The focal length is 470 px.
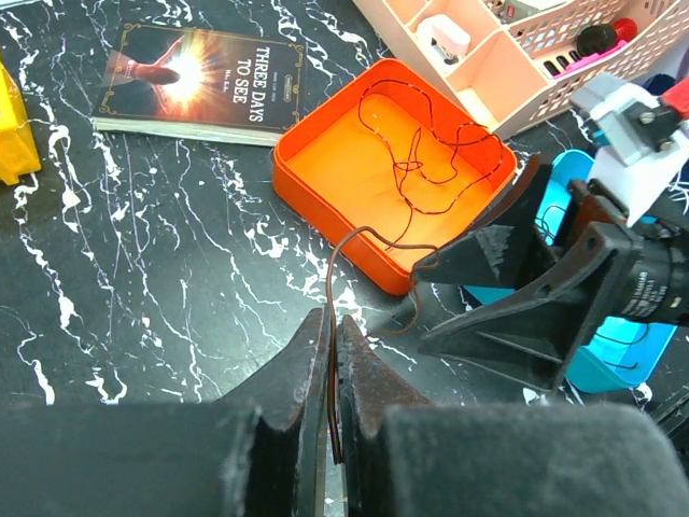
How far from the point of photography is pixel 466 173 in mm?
519

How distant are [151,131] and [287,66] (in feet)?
0.553

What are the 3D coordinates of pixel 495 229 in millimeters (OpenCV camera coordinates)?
(105, -20, 324)

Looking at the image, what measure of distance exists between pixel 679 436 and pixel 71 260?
23.55 inches

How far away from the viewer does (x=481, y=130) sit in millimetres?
476

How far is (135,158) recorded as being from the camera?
0.462 m

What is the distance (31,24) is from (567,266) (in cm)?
58.6

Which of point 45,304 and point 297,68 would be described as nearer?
point 45,304

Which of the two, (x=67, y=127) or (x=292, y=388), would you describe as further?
(x=67, y=127)

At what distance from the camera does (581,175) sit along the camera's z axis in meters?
0.505

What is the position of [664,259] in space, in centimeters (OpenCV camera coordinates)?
(18.3, 0.0, 26.5)

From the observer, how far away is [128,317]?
0.405m

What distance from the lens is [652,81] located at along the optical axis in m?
0.551

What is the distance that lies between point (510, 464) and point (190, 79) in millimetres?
536

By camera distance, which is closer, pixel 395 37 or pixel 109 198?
pixel 109 198

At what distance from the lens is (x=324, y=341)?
0.115 m

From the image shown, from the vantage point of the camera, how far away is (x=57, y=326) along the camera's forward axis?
39.2cm

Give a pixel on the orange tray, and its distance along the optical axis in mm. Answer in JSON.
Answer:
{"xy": [343, 179], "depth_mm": 490}
